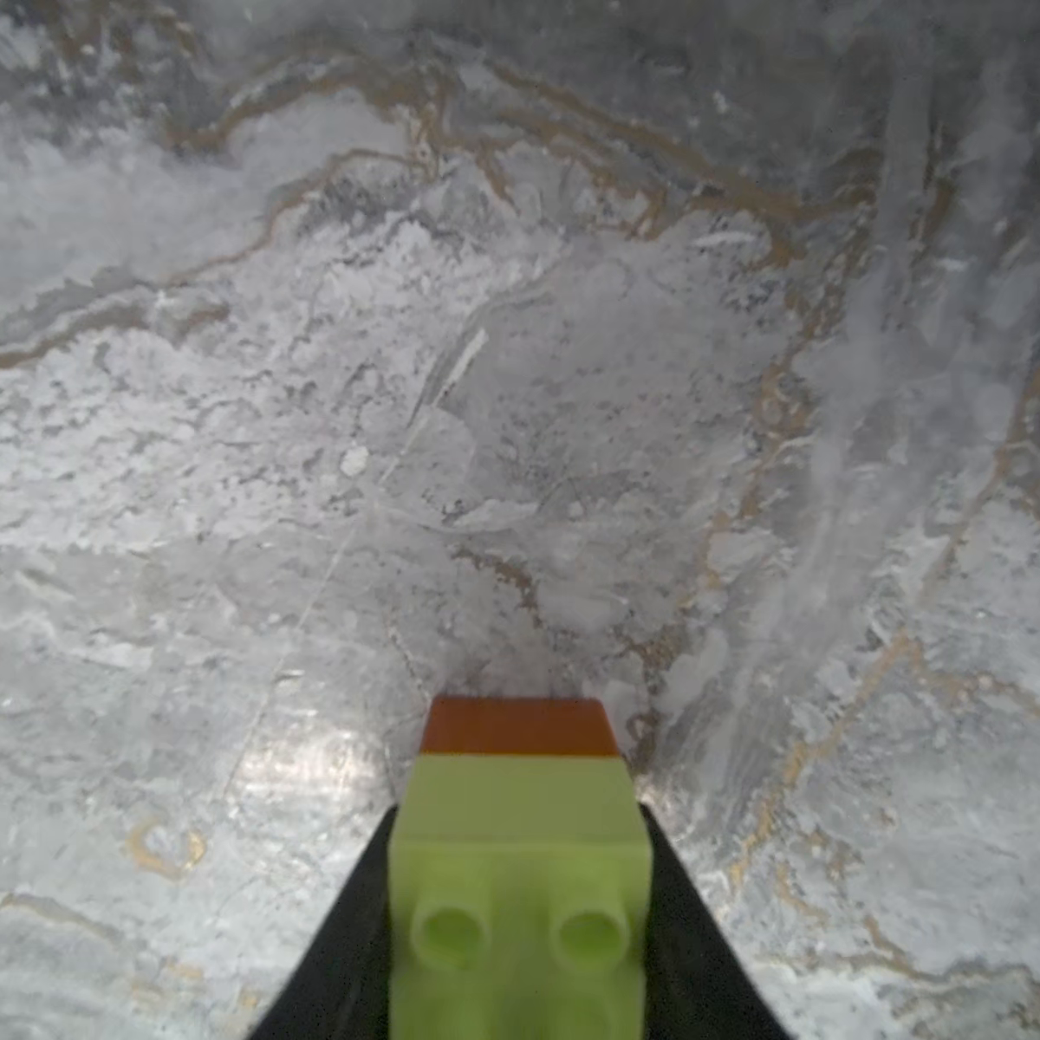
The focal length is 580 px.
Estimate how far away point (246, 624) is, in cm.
9.2
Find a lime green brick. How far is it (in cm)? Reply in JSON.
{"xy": [470, 882], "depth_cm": 7.2}
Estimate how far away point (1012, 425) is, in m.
0.09
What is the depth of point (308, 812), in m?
0.10
